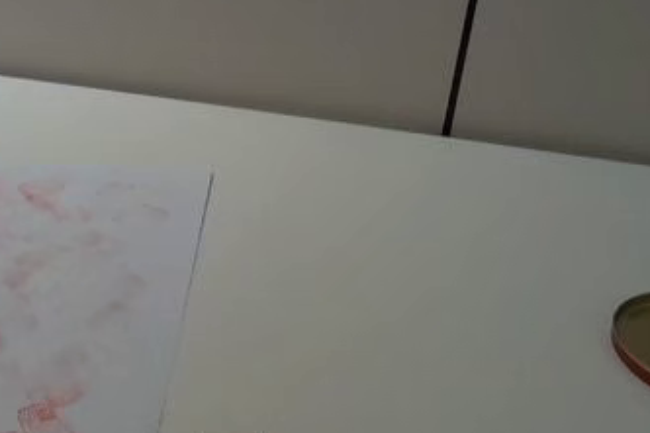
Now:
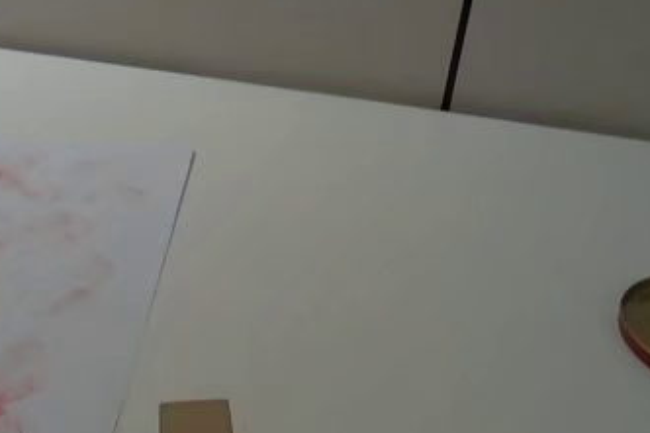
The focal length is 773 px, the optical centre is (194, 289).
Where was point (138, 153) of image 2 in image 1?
[160, 177]
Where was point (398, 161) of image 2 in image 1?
[403, 184]
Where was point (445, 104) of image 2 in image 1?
[446, 130]
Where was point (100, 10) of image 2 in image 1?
[118, 41]
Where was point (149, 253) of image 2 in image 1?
[178, 271]
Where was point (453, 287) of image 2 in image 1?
[459, 301]
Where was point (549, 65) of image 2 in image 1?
[541, 93]
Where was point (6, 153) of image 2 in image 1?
[37, 177]
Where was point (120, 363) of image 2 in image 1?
[158, 372]
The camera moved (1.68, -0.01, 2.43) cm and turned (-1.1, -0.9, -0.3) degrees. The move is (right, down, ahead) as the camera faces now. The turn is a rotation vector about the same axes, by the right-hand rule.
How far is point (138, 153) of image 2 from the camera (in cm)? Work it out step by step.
Match in image 1: (160, 177)
Lens distortion: small
Corrected for the turn = (160, 177) rotated by (1.1, 0.9, 0.3) degrees = (173, 162)
Disparity in x = 173 − 138 = 35 px
Pixels from centre = 173 − 194 = -21 px
Depth = (focal length × move right − pixels from centre × move ahead) ÷ disparity = (773 × 1.68 − (-21) × 2.43) ÷ 35 = (1298.64 − (-51.03)) ÷ 35 = 1349.67 ÷ 35 = 38.6 cm
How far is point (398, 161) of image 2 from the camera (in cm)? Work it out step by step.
Match in image 1: (403, 184)
Lens distortion: small
Corrected for the turn = (403, 184) rotated by (1.1, 0.9, 0.3) degrees = (417, 169)
Disparity in x = 417 − 398 = 19 px
Pixels from centre = 417 − 194 = 223 px
Depth = (focal length × move right − pixels from centre × move ahead) ÷ disparity = (773 × 1.68 − 223 × 2.43) ÷ 19 = (1298.64 − 541.89) ÷ 19 = 756.75 ÷ 19 = 39.8 cm
